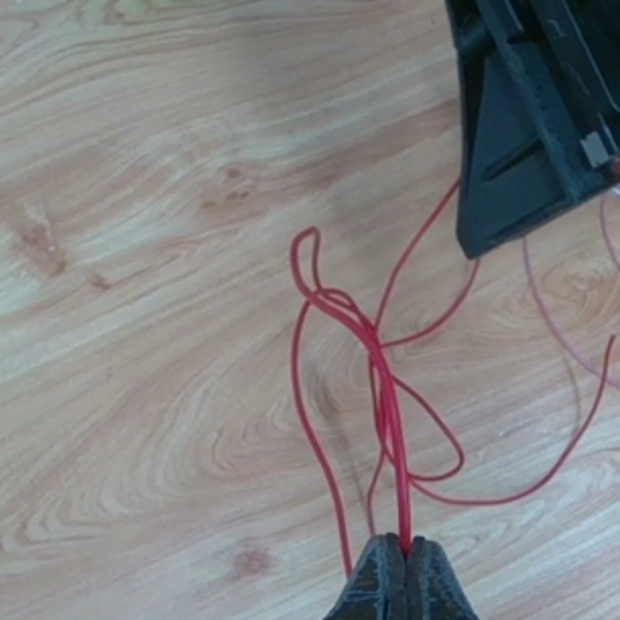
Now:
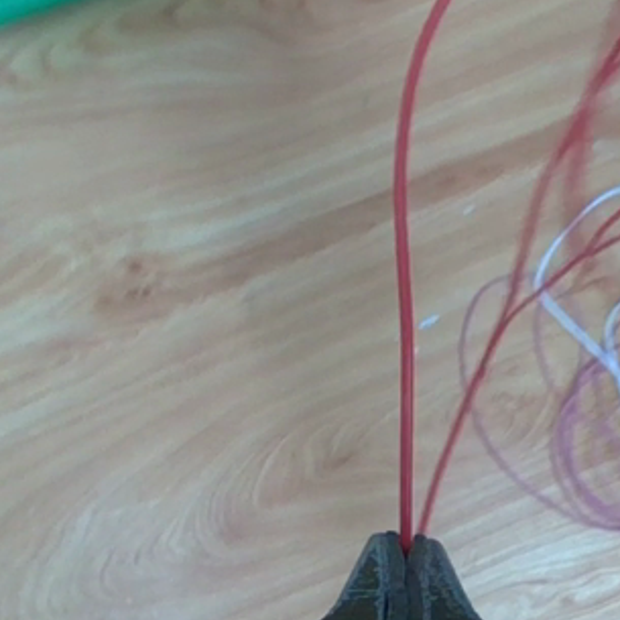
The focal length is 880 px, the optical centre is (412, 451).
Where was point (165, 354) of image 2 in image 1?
[263, 249]
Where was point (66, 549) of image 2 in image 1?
[180, 427]
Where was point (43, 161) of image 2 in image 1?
[149, 85]
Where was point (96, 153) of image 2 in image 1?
[195, 76]
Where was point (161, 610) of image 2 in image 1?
[268, 482]
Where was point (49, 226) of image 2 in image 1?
[156, 141]
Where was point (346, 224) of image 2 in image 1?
[421, 128]
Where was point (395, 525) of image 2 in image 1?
[481, 398]
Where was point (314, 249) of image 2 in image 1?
[393, 151]
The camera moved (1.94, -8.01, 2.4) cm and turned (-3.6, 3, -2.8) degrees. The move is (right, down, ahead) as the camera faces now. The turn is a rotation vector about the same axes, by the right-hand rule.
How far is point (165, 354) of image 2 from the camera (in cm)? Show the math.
Same point in image 1: (263, 249)
Lens distortion: small
With the camera's turn undone = (263, 249) rotated by (3.6, -3, 2.8) degrees = (224, 179)
Parallax in y = 179 - 354 = -175 px
Pixels from centre = 179 - 451 = -272 px
Depth = (focal length * move down - pixels from centre * move ahead) / parallax = (880 * (-8.01) - (-272) * 2.4) / (-175) = (-7048.8 - (-652.8)) / (-175) = -6396 / (-175) = 36.5 cm
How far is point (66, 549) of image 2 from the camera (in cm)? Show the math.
Same point in image 1: (180, 427)
Lens distortion: small
With the camera's turn undone = (180, 427) rotated by (3.6, -3, 2.8) degrees = (132, 358)
Parallax in y = 358 - 549 = -191 px
Pixels from centre = 358 - 451 = -93 px
Depth = (focal length * move down - pixels from centre * move ahead) / parallax = (880 * (-8.01) - (-93) * 2.4) / (-191) = (-7048.8 - (-223.2)) / (-191) = -6825.6 / (-191) = 35.7 cm
